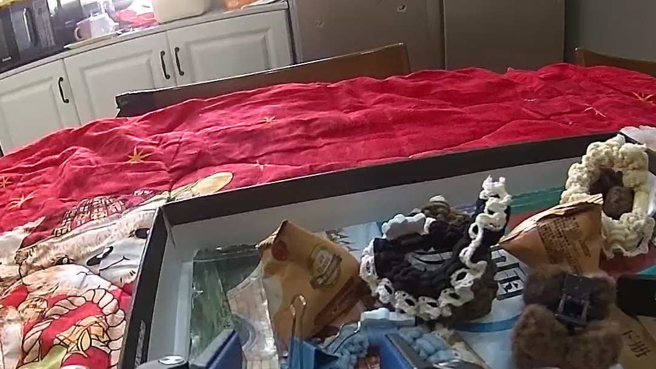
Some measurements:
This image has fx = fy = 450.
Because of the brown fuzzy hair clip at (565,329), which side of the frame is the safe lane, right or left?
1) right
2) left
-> 2
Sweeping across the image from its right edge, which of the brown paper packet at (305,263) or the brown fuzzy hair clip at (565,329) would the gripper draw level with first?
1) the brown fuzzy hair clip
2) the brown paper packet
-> 1
